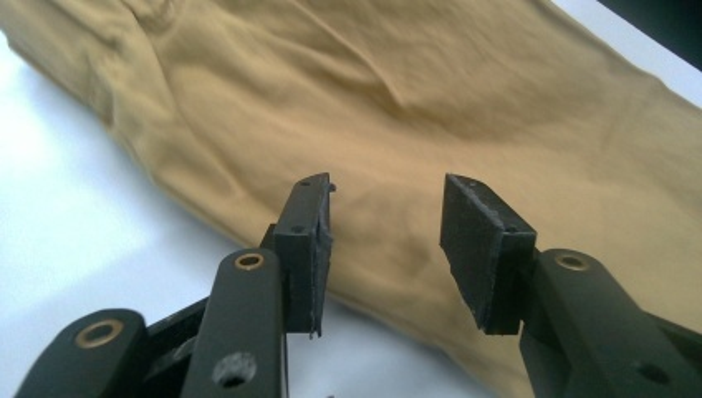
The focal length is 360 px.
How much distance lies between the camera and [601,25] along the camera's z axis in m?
0.291

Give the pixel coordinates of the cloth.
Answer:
(429, 100)

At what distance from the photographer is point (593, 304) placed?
60mm

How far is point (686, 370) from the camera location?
0.047 metres

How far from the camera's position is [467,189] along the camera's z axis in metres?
0.094

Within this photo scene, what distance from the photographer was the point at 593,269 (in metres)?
0.069

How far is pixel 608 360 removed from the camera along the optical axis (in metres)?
0.050

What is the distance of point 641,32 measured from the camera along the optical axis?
0.330m
